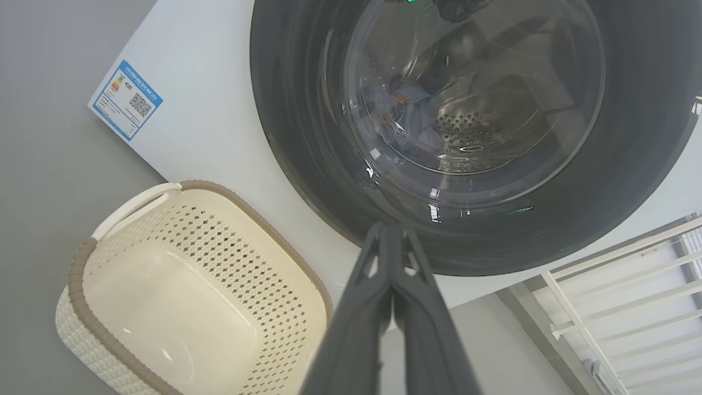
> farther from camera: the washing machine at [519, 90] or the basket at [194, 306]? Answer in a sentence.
For the washing machine at [519, 90] versus the basket at [194, 306], the deeper object is the basket.
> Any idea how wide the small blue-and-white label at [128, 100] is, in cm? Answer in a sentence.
The span of the small blue-and-white label at [128, 100] from edge to edge is 7.1 centimeters.
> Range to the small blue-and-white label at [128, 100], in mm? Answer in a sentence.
From where the picture was taken, the small blue-and-white label at [128, 100] is about 453 millimeters away.
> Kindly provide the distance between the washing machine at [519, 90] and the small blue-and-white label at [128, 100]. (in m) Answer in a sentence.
Taking depth into account, the washing machine at [519, 90] and the small blue-and-white label at [128, 100] are 0.520 meters apart.
